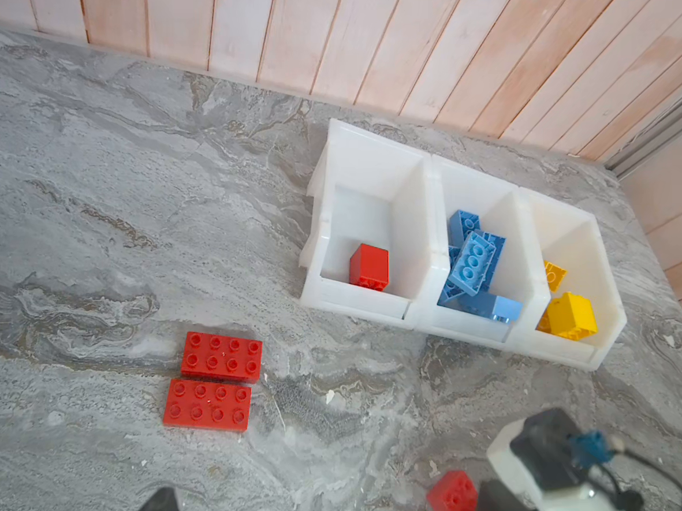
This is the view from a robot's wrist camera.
1. Which item is closer to the fingertips of the robot's gripper, the blue lego at (468, 271) or the red lego at (202, 406)?
the red lego
2. Identify which of the blue brick at (495, 239) and the red cube at (372, 259) is farther from the gripper's fingertips.
the blue brick
